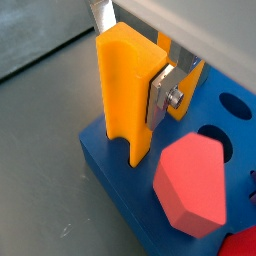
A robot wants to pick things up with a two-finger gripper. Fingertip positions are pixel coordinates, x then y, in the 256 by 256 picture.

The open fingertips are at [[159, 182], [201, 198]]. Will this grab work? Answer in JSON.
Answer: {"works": false, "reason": "too_narrow"}

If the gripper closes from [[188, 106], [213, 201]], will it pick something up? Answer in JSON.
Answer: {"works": false, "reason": "blocked"}

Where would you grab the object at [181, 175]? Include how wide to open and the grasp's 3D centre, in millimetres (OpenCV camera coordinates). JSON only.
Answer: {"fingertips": [[151, 156], [224, 234]], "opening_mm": 77, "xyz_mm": [55, 44, 143]}

